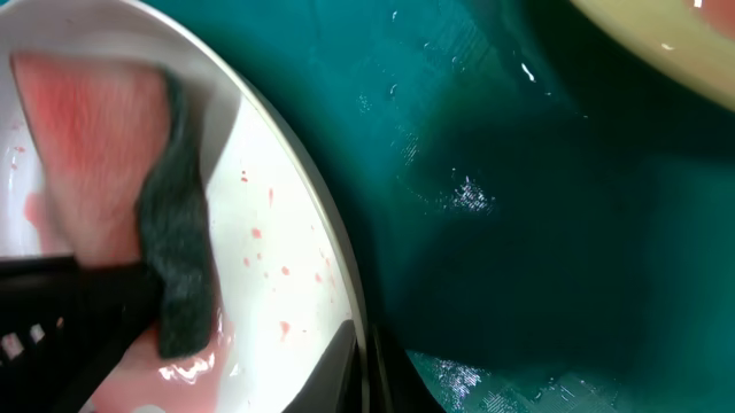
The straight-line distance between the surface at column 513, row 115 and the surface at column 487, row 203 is 2.0 cm.
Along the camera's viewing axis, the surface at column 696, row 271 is 7.0 cm out.
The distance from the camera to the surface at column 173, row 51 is 10.7 cm.
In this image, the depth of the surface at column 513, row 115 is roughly 7.7 cm.
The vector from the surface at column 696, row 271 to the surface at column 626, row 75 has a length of 3.9 cm.
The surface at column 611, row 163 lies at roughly 7.2 cm from the camera.
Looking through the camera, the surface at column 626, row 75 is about 6.9 cm away.
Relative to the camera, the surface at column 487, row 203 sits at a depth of 8.3 cm.
